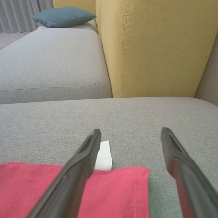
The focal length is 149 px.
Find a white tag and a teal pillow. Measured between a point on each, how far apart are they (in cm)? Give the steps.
White tag: pixel (104, 159), depth ~ 22.1 cm
Teal pillow: pixel (63, 16), depth ~ 129.7 cm
Gap across the image ~ 112.4 cm
Depth gap = 129.7 - 22.1 = 107.6 cm
Distance = sqrt(gap across the image**2 + depth gap**2) = sqrt(112.4**2 + 107.6**2) = 155.6 cm
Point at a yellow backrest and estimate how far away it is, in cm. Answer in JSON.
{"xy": [158, 45], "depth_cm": 40.8}
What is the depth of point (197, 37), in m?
0.412
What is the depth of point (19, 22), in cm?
280.0
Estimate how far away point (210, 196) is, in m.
0.061
